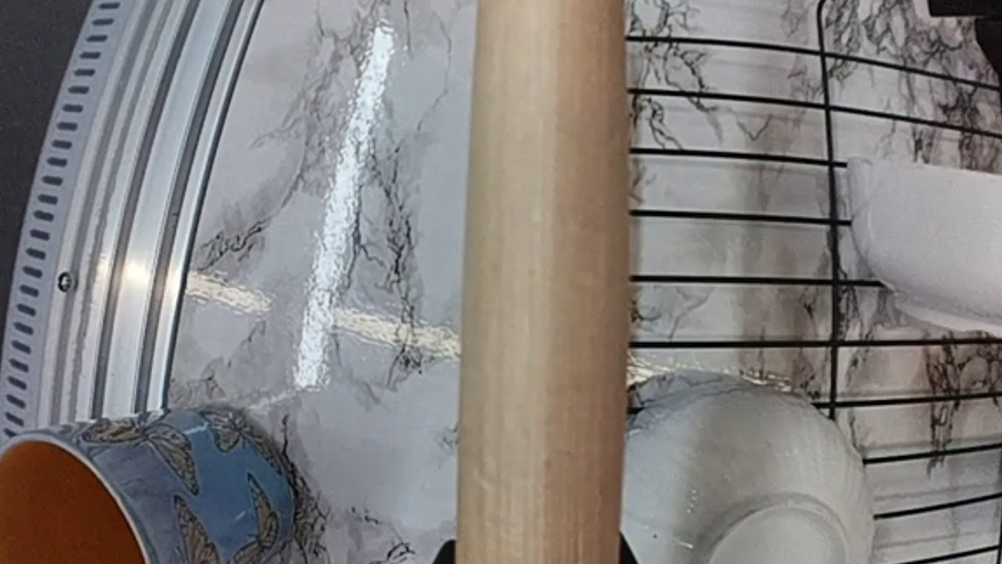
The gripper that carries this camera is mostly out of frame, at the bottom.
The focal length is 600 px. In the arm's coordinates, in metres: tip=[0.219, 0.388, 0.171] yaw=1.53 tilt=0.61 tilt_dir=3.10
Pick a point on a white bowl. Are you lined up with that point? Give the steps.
White bowl: pixel (976, 252)
Spot straight below the gripper: (525, 558)
Error right in the picture ≈ 0.136 m
Error up in the picture ≈ 0.058 m
Picture right, in the arm's axes = (cos(yaw), sin(yaw)) = (cos(1.53), sin(1.53)) = (0.041, 0.999)
Picture up, in the arm's axes = (-sin(yaw), cos(yaw)) = (-0.999, 0.041)
Move = error right * picture right + error up * picture up = 0.136 * (0.041, 0.999) + 0.058 * (-0.999, 0.041) = (-0.052, 0.138) m
New position = tip + move = (0.219, 0.388) + (-0.052, 0.138) = (0.167, 0.526) m
Length of the move = sqrt((-0.052)^2 + 0.138^2) = 0.147 m
Lined up (within 0.02 m)? 0.147 >= 0.02, so no
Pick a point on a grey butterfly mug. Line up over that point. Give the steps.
Grey butterfly mug: pixel (144, 522)
Spot straight below the gripper: (525, 558)
Error right in the picture ≈ -0.111 m
Error up in the picture ≈ -0.019 m, after correcting for the viewing angle (in raw pixels, the point is above the landing spot)
Picture right, in the arm's axes = (cos(yaw), sin(yaw)) = (cos(1.53), sin(1.53)) = (0.041, 0.999)
Picture up, in the arm's axes = (-sin(yaw), cos(yaw)) = (-0.999, 0.041)
Move = error right * picture right + error up * picture up = -0.111 * (0.041, 0.999) + (-0.019) * (-0.999, 0.041) = (0.014, -0.112) m
New position = tip + move = (0.219, 0.388) + (0.014, -0.112) = (0.233, 0.276) m
Length of the move = sqrt(0.014^2 + (-0.112)^2) = 0.113 m
Lined up before the move (within 0.02 m)? 0.113 >= 0.02, so no
